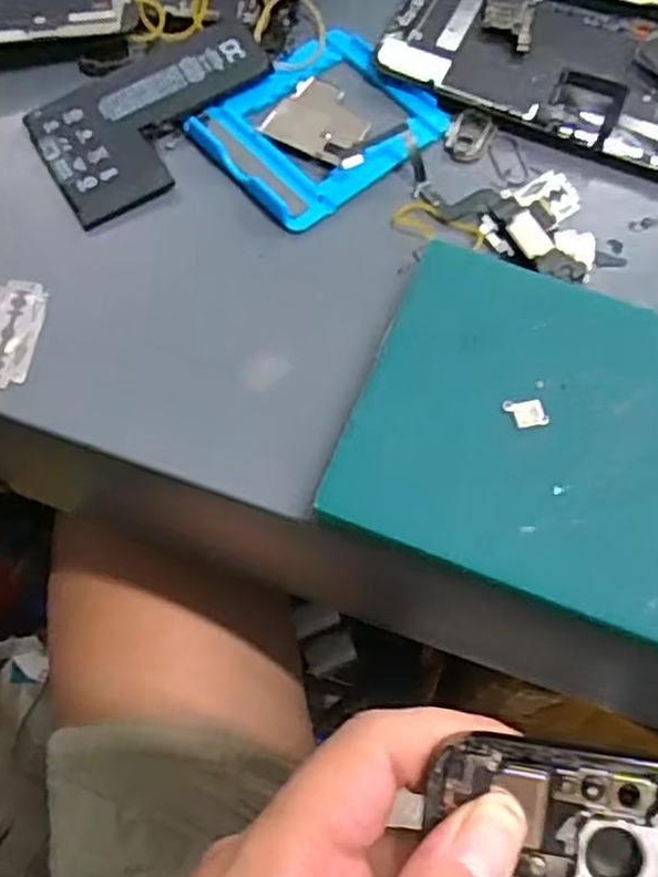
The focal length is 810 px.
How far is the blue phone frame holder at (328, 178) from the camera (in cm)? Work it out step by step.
Opposite edges: (262, 209), (429, 94)
Physical span ~ 7.9 cm
Apparent span = sqrt((429 - 262)**2 + (209 - 94)**2) = 203 px
Depth = focal length * physical span / apparent span = 810 * 7.9 / 203 = 31.5 cm
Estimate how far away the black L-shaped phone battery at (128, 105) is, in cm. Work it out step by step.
Opposite edges: (50, 175), (270, 64)
Physical span ~ 9.5 cm
Apparent span = sqrt((270 - 50)**2 + (175 - 64)**2) = 246 px
Depth = focal length * physical span / apparent span = 810 * 9.5 / 246 = 31.3 cm
